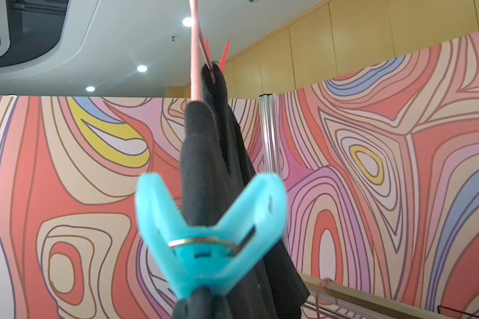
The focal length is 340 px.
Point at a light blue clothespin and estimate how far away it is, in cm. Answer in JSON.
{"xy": [192, 260], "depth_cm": 7.8}
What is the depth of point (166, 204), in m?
0.08
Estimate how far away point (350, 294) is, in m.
0.43
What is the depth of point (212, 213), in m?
0.10
